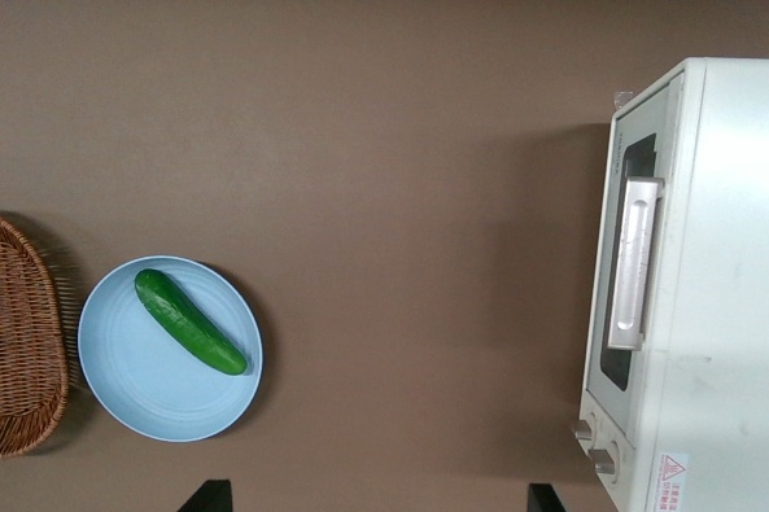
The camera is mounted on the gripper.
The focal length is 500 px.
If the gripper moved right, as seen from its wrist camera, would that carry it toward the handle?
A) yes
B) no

A

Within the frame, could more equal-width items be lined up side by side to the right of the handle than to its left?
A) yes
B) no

B

